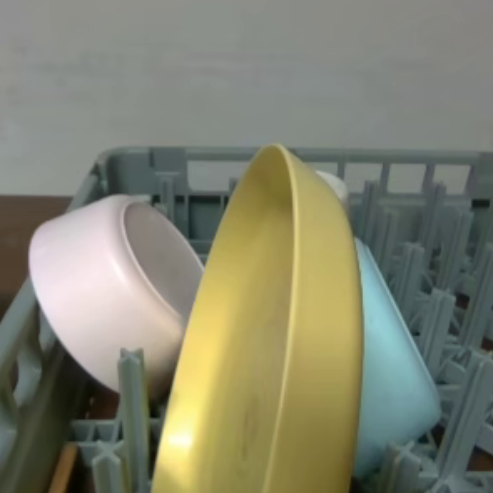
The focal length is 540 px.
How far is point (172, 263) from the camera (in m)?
0.305
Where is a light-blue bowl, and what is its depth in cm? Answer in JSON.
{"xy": [400, 398], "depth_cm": 22.3}
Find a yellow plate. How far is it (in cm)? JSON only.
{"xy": [281, 478], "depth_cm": 9.6}
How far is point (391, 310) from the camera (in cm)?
23.3
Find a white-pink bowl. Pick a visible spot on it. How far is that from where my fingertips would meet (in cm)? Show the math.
Where the fingertips would meet: pixel (229, 477), depth ≈ 9.5 cm
White-pink bowl: pixel (114, 264), depth ≈ 26.6 cm
Ahead = object depth - fingertip depth = 26.6 - 9.5 = 17.1 cm
Right of the fingertips ≈ -5.7 cm
Down from the fingertips ≈ -4.1 cm
Total distance = √(ahead² + right² + down²) = √(17.1² + (-5.7)² + (-4.1)²) = 18.5 cm
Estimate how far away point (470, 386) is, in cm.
25.0
